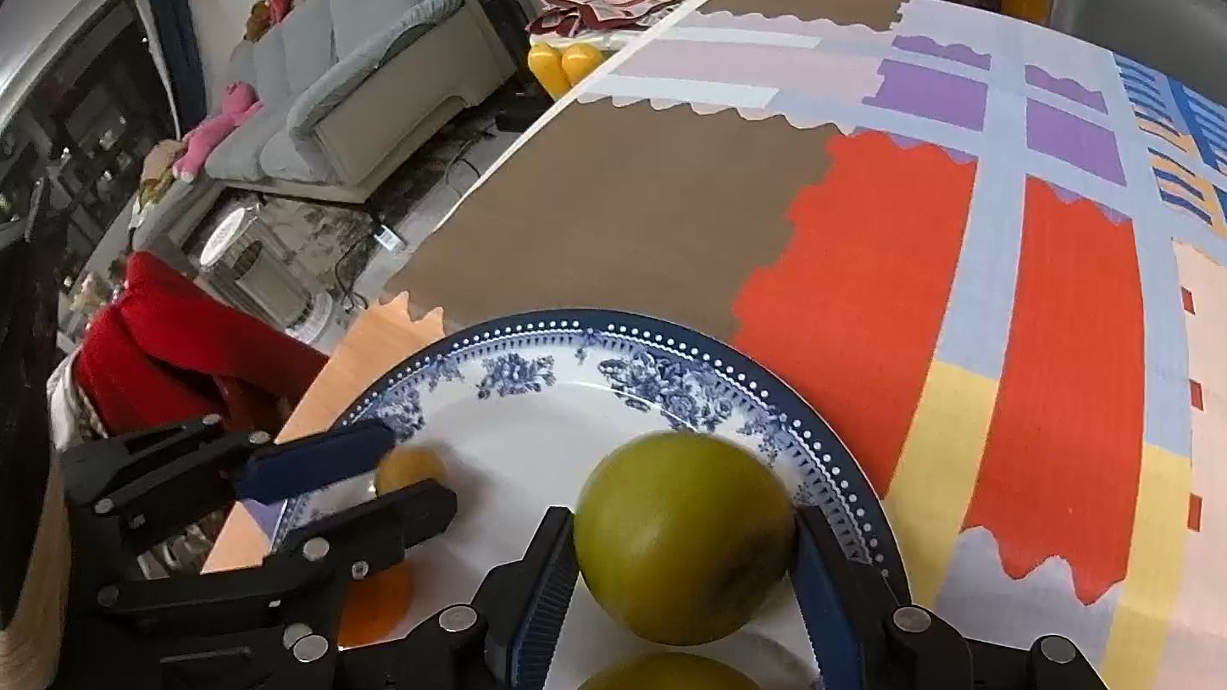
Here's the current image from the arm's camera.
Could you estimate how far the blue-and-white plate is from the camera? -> Approximately 0.169m.
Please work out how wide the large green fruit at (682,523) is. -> Approximately 0.046m.
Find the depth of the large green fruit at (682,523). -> Approximately 0.097m.
